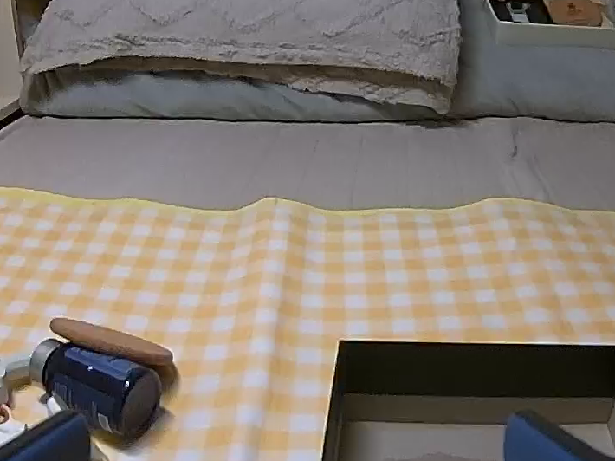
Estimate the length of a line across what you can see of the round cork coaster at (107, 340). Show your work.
Actual size ≈ 9.6 cm
Edge pixels: (49, 324), (173, 359)
Size in the image = √((173 - 49)² + (359 - 324)²) = 129 px
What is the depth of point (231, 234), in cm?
69.0
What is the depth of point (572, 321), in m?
0.52
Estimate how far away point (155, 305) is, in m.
0.58
